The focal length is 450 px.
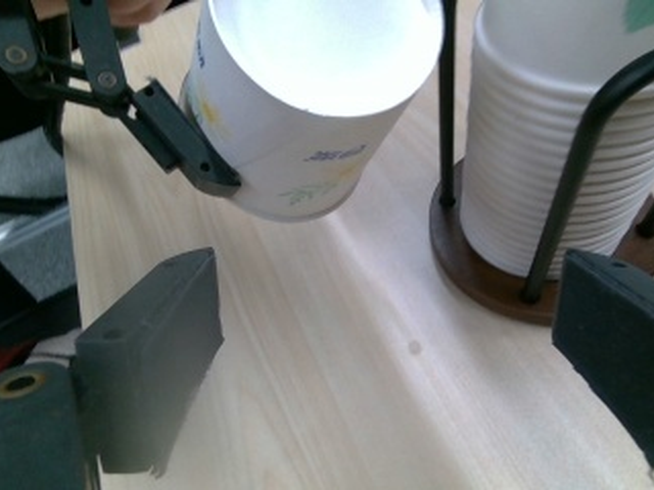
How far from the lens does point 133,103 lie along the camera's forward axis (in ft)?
0.44

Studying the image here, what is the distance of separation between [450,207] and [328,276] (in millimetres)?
72

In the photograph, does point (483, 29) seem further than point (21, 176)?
No

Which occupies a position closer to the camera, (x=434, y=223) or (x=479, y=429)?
(x=479, y=429)

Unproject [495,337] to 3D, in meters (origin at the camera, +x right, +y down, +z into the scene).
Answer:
(0.075, 0.041, 0.195)

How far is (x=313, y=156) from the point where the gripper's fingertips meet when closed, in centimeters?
3.4

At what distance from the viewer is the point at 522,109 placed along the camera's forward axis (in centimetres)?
13.1

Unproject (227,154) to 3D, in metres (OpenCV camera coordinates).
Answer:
(-0.029, -0.026, 0.130)

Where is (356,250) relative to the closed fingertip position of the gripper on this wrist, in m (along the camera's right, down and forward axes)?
(0.002, -0.004, 0.124)

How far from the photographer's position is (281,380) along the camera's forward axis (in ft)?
0.68

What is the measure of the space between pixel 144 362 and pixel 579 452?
0.17 metres

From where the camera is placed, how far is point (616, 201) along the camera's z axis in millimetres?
151

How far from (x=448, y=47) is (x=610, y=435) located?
159mm

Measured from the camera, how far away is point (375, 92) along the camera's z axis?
0.328 feet

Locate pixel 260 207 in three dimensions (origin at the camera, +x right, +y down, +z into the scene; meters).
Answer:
(-0.022, -0.013, 0.150)

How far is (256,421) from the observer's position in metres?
0.20

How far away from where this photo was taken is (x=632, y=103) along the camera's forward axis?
0.12 meters

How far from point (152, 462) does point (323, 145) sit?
75 millimetres

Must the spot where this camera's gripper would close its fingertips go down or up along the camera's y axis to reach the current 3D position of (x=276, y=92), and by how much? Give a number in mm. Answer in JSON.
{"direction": "up", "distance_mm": 39}

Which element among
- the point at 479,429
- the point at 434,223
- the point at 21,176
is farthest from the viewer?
the point at 21,176

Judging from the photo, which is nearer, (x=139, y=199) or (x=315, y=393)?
(x=315, y=393)

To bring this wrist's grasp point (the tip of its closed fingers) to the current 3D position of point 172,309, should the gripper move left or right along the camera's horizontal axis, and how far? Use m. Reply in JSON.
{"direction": "left", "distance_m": 0.039}

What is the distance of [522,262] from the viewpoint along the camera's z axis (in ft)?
0.60

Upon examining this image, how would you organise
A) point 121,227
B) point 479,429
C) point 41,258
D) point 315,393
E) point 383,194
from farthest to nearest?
point 41,258 > point 121,227 > point 383,194 > point 315,393 > point 479,429

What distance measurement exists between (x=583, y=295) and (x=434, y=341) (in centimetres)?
12.0

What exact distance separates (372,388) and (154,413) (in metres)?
0.14

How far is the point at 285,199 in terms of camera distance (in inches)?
5.55
